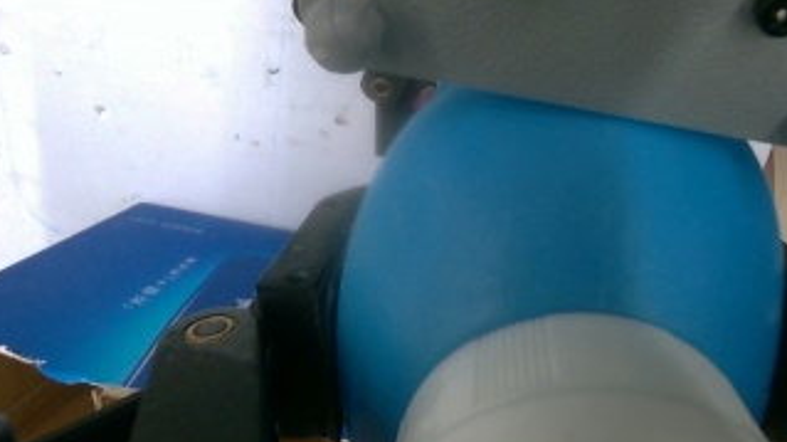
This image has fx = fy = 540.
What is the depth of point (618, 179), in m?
0.070
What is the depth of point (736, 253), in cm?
7.2
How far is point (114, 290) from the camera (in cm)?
25.9
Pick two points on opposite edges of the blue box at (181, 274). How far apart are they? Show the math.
Real size ≈ 15.4 cm
Opposite edges: (18, 353), (276, 229)
Size in the image = √((276 - 18)² + (353 - 229)²) = 286 px
